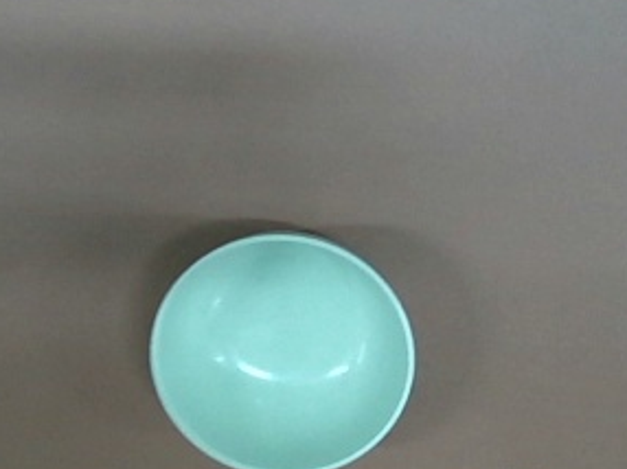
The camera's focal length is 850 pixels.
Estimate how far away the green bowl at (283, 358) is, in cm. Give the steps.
True size ≈ 13.7 cm
Edge pixels: (152, 355), (413, 355)
Size in pixels = 413 − 152 = 261 px
Depth = focal length × true size ÷ size in pixels = 850 × 13.7 ÷ 261 = 44.6 cm
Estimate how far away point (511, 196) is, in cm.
45.7
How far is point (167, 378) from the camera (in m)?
0.45
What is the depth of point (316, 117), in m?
0.45
